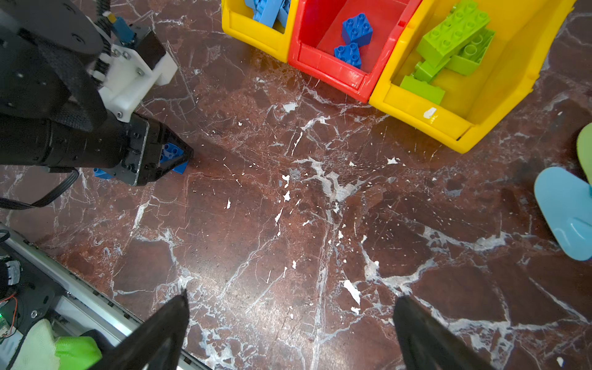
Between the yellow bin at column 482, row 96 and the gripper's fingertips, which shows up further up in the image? the yellow bin at column 482, row 96
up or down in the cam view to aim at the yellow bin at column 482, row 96 up
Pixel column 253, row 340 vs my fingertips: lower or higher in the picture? lower
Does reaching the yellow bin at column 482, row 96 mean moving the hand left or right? right
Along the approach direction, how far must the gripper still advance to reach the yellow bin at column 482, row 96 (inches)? 8.0 inches
